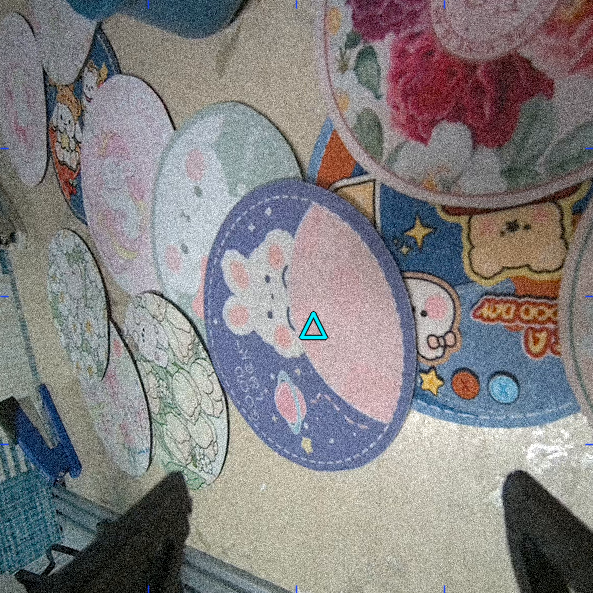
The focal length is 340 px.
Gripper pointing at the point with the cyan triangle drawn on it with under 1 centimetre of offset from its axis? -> No.
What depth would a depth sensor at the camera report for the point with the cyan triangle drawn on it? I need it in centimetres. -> 21.9 centimetres.
